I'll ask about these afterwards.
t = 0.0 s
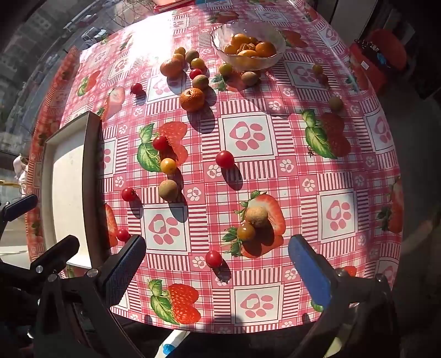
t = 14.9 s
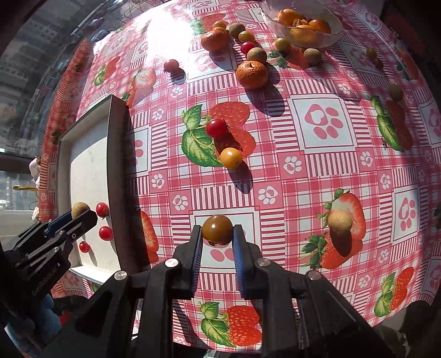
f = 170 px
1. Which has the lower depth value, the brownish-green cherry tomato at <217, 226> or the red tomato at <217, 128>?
the brownish-green cherry tomato
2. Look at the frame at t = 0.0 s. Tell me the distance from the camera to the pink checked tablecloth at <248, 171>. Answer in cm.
22.0 centimeters
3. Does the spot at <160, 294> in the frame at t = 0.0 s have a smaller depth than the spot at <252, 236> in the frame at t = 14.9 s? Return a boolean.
false
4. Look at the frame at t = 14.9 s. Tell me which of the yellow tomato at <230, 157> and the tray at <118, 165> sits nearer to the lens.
the yellow tomato
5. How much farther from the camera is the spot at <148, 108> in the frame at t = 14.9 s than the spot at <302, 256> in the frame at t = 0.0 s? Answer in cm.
13.1 centimeters
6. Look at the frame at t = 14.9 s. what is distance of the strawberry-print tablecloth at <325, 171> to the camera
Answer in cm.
15.1 centimeters
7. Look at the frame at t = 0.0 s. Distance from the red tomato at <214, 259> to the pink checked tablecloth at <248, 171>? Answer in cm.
12.1 centimeters
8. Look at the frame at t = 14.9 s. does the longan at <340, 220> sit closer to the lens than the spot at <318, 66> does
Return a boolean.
true
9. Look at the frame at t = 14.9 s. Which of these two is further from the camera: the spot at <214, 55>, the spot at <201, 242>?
the spot at <214, 55>
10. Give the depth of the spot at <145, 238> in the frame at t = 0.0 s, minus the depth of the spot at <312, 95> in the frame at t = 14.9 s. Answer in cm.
7.5 centimeters
